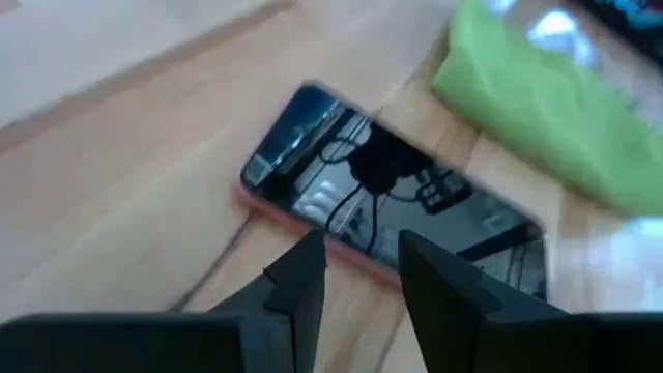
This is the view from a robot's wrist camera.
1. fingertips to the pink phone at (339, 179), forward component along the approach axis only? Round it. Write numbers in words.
Four centimetres.
